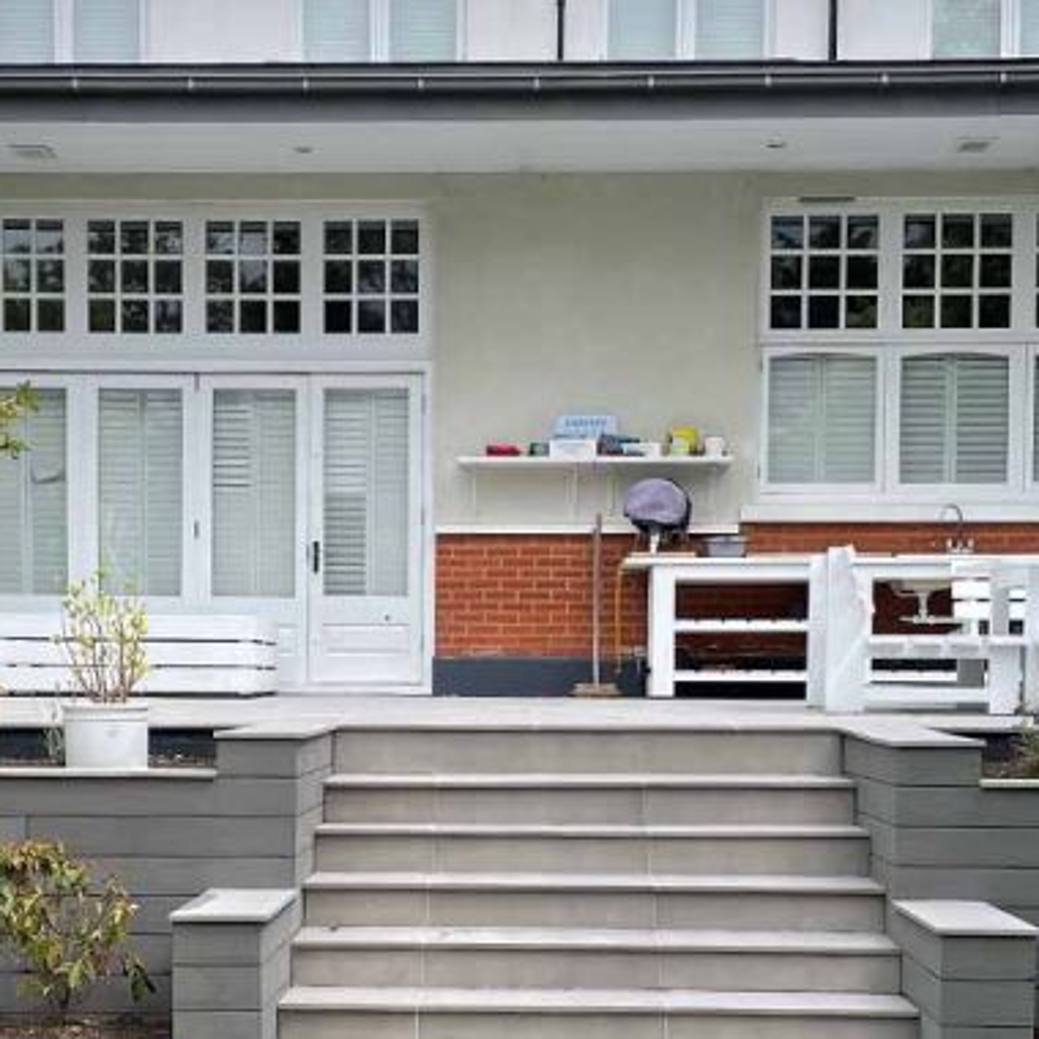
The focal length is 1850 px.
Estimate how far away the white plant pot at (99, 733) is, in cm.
725.0
